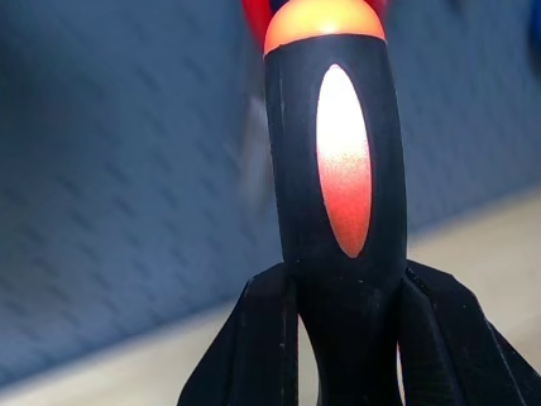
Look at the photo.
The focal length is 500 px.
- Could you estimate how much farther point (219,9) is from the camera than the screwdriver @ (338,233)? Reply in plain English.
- 163 millimeters farther.
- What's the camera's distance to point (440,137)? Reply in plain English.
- It's about 374 millimeters away.
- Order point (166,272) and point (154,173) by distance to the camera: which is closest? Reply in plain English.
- Point (154,173) is in front.
